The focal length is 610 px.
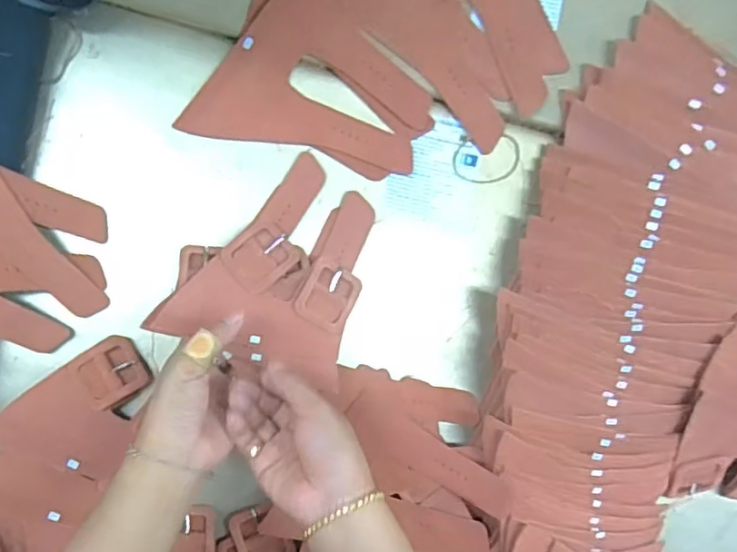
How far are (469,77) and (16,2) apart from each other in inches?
13.64

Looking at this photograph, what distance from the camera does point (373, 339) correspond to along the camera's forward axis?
0.522 m

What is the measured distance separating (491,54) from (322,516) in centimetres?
38.3

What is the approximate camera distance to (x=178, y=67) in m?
0.484

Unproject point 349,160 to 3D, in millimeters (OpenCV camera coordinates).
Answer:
(-19, -92, 513)

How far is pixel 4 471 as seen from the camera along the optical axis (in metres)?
0.438

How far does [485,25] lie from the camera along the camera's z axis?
0.525 meters

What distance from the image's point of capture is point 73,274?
46.0 centimetres

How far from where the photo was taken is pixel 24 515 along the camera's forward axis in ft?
1.432

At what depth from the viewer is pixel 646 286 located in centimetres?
50.0

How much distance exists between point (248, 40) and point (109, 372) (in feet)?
0.923

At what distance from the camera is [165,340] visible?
48.7 centimetres

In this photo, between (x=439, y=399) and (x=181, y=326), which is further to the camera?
(x=439, y=399)

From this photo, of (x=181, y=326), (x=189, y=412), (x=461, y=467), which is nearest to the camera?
(x=189, y=412)

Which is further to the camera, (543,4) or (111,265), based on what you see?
(543,4)

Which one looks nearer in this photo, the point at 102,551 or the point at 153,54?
the point at 102,551

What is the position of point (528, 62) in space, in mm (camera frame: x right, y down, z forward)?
(124, -167, 530)

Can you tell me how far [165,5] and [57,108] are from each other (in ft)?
0.377

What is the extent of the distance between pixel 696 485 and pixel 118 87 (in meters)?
0.594

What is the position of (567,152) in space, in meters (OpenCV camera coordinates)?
(0.157, -0.095, 0.530)

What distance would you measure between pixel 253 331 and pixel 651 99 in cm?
36.6

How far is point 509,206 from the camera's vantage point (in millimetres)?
541

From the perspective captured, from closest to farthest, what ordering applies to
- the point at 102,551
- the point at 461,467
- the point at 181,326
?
the point at 102,551 → the point at 181,326 → the point at 461,467
